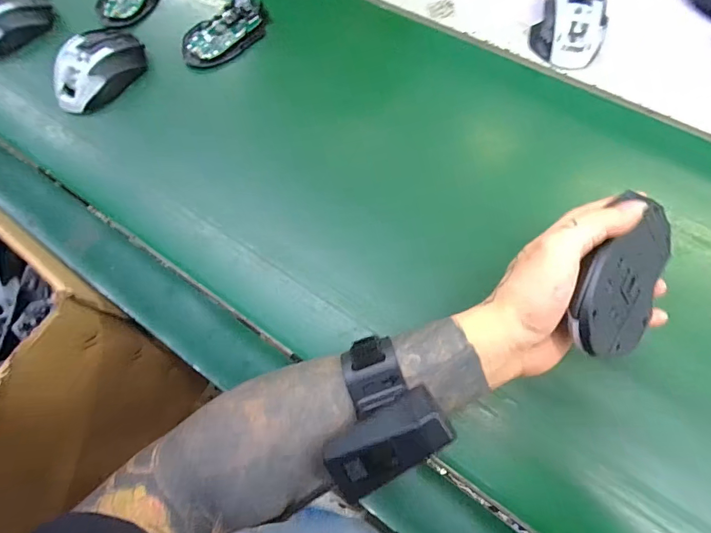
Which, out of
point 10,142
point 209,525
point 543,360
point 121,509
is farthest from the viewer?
point 10,142

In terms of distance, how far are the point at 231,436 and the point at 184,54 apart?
0.44 m

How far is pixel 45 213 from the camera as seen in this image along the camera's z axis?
0.37 meters

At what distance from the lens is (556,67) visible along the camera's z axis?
42.5cm

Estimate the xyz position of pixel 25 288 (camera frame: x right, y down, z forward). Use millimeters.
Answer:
(-339, 22, 390)

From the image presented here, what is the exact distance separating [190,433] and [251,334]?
0.330 ft

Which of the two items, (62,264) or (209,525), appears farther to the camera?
(62,264)

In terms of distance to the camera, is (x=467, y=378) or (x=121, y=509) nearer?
(x=121, y=509)

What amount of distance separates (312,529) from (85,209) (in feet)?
1.28

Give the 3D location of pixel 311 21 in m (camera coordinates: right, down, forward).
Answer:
(-0.055, -0.306, 0.472)

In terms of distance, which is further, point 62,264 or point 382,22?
point 382,22

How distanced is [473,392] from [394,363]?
0.06 metres

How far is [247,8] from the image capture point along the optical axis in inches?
17.96

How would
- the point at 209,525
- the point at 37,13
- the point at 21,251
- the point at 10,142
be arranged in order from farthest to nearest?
the point at 37,13 → the point at 10,142 → the point at 21,251 → the point at 209,525

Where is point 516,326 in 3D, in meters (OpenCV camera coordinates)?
(0.099, 0.037, 0.244)

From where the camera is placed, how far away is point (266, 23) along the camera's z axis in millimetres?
464

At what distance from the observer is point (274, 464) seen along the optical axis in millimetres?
231

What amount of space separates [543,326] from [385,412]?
11.0 centimetres

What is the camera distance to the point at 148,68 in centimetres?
44.6

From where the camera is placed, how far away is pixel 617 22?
18.11 inches

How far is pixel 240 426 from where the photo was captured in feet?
0.77

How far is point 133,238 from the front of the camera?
36.9 cm

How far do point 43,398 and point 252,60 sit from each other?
0.40 metres
